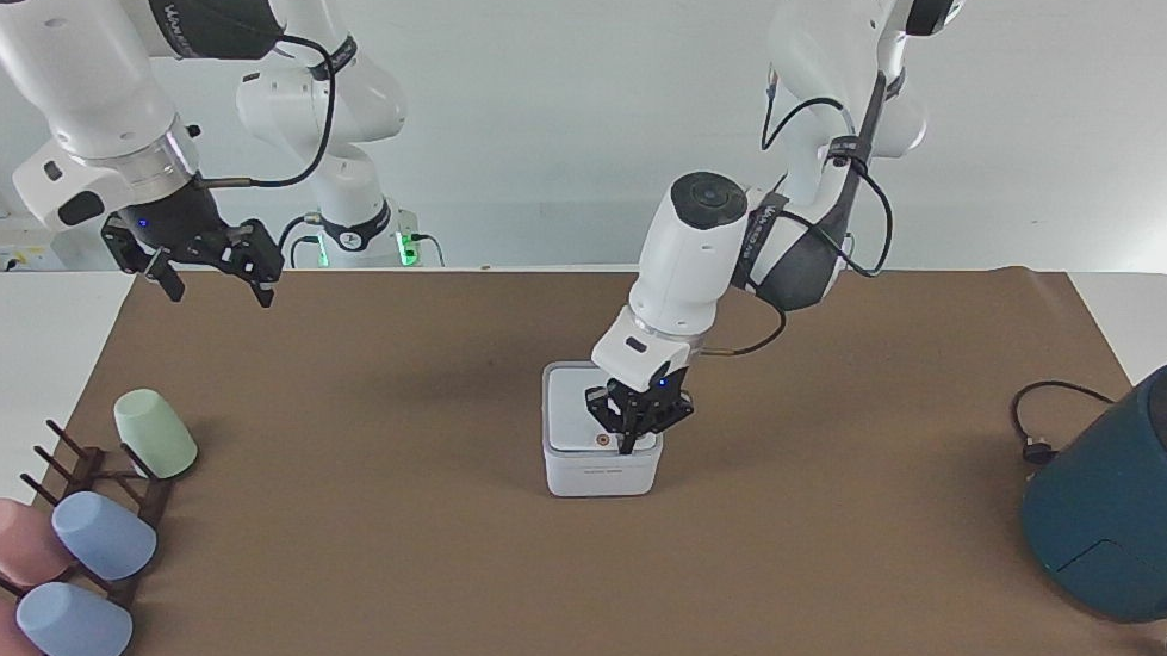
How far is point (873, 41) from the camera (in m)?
0.72
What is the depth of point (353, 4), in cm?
148.0
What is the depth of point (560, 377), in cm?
96.1
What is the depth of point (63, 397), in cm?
107.2
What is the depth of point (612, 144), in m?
1.77
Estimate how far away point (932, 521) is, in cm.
98.2
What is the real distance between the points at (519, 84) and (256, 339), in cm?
86.4
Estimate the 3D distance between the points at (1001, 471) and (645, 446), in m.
0.53
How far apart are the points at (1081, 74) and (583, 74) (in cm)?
113.3
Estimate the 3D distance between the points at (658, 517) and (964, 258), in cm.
162.9
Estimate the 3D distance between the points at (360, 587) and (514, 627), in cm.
20.2
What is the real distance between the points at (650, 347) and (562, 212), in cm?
132.2
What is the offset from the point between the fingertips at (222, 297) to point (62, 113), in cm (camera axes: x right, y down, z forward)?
0.6, -9.1, -23.8
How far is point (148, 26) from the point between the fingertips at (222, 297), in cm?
27.0
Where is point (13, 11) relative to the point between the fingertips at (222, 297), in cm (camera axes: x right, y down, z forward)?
1.8, -13.0, -29.6
